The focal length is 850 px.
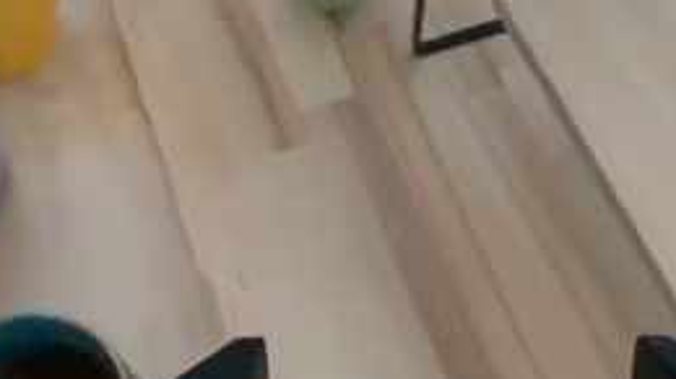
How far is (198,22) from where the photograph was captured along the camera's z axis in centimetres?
61.1

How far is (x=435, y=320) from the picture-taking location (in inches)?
19.41

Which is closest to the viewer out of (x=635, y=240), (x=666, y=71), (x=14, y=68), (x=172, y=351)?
(x=635, y=240)

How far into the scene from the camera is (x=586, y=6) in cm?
41.6

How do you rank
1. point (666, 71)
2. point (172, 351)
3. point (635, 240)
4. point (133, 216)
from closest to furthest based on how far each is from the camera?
point (635, 240) → point (666, 71) → point (172, 351) → point (133, 216)

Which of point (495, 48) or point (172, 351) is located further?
point (495, 48)

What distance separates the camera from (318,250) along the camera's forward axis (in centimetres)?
51.9

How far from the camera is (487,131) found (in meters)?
0.56

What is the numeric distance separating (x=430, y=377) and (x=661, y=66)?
211 millimetres

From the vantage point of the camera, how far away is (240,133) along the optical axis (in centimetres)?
56.3

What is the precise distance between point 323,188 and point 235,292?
3.44 inches

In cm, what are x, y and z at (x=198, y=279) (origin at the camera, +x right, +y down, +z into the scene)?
(-8.3, 5.5, 51.3)

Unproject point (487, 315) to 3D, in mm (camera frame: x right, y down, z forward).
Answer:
(89, 75, 493)

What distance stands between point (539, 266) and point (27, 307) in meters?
0.31

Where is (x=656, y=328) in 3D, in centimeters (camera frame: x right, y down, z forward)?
(18.8, 8.2, 48.4)

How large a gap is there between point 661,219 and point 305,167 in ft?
0.82

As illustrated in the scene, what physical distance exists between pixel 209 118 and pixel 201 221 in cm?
7.8

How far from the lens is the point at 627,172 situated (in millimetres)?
369

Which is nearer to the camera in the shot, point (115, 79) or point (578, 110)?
point (578, 110)

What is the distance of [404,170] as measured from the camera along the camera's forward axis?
0.54 metres

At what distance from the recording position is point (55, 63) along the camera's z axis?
0.60 metres

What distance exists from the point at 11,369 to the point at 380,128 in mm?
270

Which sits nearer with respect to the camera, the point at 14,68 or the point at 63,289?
the point at 63,289
